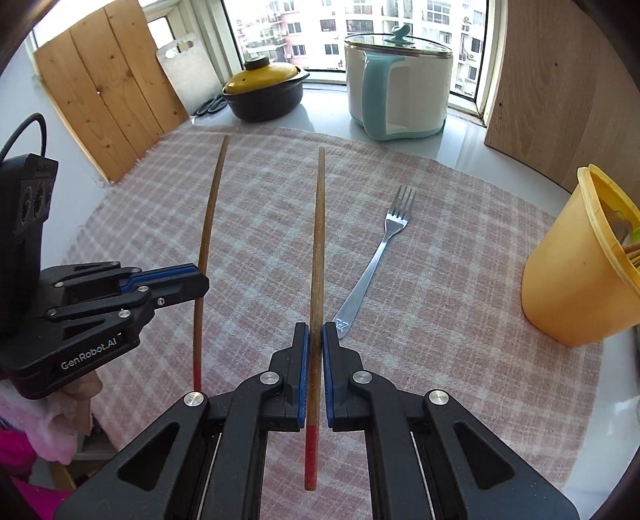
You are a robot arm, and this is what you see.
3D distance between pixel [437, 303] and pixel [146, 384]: 0.31 m.
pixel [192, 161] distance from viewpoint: 0.38 m.
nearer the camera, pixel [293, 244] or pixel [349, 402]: Pixel [349, 402].
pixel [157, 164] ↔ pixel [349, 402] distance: 0.54 m.
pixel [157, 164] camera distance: 0.41 m.
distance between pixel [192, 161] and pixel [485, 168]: 0.49 m.
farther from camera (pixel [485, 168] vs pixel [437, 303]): Pixel [485, 168].
